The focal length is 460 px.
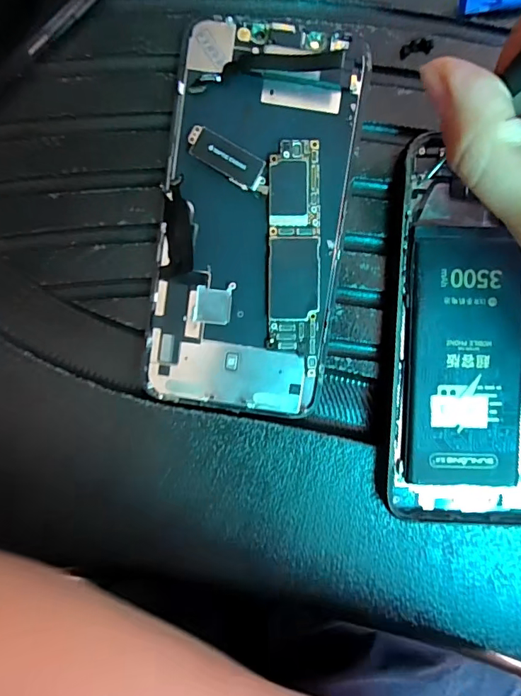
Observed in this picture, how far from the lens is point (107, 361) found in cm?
18.7

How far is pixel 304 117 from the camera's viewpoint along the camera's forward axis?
179 millimetres

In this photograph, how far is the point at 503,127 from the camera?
0.121 meters

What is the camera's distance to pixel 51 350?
18.6cm

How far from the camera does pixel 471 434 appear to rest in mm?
181

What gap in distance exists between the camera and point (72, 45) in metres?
0.178

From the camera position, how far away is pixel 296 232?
0.180 m

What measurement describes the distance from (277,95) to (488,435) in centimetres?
15.7

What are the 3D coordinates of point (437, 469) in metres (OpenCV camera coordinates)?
(0.070, 0.048, 0.182)

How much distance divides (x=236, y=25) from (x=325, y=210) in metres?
0.078

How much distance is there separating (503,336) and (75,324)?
0.563 feet

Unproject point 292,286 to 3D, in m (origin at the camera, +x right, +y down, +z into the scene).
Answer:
(0.013, -0.024, 0.180)

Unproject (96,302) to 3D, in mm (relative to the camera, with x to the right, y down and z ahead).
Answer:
(-67, -18, 187)

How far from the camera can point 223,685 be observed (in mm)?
139

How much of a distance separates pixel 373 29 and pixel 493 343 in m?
0.131

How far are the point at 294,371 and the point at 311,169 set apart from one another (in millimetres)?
79

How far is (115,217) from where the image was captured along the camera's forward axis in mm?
184
